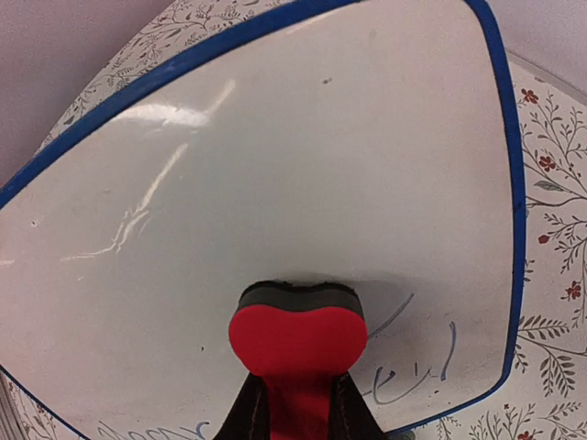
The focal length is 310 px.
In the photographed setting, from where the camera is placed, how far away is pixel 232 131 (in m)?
0.08

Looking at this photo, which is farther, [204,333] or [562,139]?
[562,139]

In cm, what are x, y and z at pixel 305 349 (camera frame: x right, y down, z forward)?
(0.3, 3.6, 8.0)

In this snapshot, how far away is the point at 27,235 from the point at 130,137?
6.6 cm

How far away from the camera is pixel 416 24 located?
65 millimetres

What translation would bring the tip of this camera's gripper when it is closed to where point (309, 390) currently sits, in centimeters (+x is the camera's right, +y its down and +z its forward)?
(0.3, -0.2, -1.1)

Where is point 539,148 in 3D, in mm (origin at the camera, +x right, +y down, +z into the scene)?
(209, -60, 206)

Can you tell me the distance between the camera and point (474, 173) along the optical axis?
83 mm

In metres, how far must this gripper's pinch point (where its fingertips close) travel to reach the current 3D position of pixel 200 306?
0.04

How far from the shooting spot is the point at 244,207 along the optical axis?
88mm

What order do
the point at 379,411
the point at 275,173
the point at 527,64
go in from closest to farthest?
the point at 275,173
the point at 379,411
the point at 527,64

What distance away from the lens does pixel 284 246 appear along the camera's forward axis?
9.3 centimetres

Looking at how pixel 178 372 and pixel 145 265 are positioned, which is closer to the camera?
pixel 145 265

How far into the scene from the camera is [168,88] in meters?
0.07

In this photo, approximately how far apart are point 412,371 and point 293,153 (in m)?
0.11

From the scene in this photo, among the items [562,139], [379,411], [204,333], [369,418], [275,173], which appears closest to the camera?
[369,418]

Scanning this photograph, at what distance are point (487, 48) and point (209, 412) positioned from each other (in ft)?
0.60

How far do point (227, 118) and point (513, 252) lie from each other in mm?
106

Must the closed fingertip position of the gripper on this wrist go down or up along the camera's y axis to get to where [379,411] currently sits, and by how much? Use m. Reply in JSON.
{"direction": "down", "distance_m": 0.046}

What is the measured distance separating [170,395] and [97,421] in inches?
2.93

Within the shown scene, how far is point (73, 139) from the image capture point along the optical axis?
0.256 feet

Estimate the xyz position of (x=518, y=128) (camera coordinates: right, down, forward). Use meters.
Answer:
(0.069, -0.028, 0.076)

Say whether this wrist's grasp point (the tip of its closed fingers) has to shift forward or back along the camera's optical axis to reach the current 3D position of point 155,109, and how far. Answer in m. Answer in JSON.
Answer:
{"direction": "back", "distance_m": 0.017}

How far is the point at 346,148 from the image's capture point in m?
0.08

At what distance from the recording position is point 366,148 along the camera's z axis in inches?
3.18

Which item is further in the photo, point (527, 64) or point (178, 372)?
point (527, 64)

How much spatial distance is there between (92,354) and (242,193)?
0.11m
